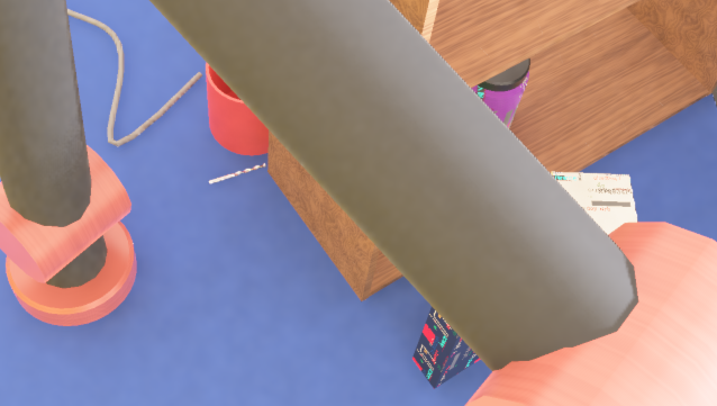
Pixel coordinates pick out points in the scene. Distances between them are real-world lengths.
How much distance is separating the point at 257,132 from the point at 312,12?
2.208 feet

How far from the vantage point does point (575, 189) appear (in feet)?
2.712

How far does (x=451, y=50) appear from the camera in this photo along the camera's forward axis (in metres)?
0.739

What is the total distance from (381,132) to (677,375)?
5.13 inches

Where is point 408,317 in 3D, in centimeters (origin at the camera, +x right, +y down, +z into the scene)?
(5.0, 11.3, 97.4)

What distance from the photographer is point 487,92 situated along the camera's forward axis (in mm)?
993

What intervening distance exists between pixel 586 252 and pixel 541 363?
0.139ft

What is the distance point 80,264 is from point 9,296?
0.104 m

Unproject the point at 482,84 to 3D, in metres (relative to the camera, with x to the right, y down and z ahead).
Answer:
(0.125, -0.119, 0.986)

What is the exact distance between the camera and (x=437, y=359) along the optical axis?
35.16 inches

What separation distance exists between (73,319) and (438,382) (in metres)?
0.344

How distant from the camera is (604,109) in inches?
43.87

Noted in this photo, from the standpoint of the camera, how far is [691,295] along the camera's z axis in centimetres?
34.6

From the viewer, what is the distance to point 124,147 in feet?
3.418

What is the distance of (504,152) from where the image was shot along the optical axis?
1.153ft

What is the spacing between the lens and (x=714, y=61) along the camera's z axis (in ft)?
3.649

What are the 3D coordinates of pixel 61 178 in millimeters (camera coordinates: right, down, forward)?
(-224, -19, 751)
